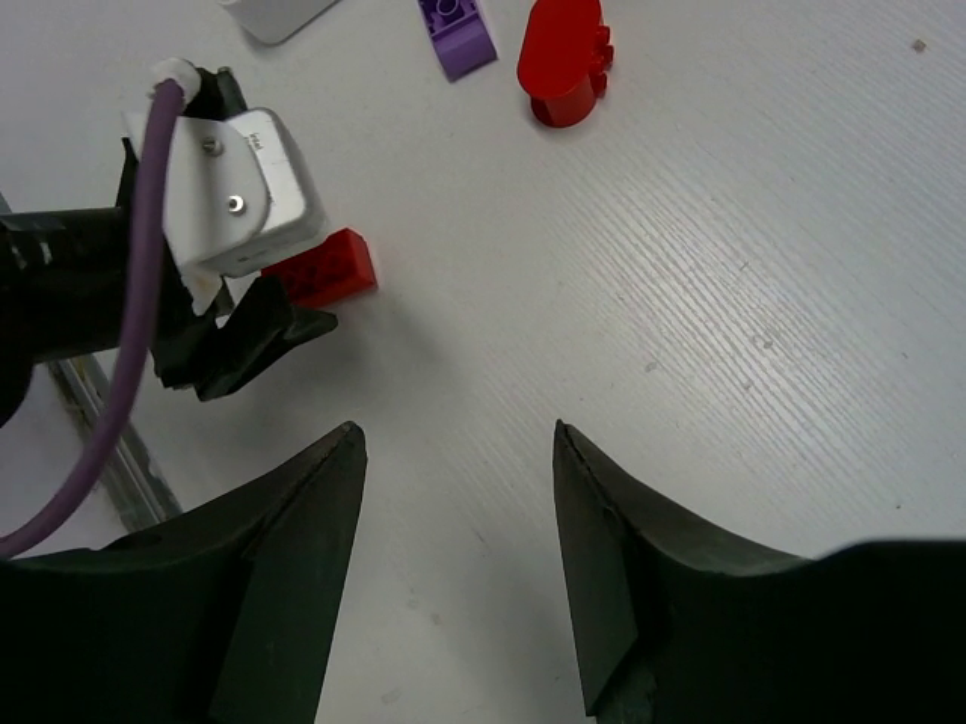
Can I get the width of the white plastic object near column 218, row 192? Approximately 3.1 cm
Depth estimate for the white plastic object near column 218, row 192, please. Approximately 17.5 cm
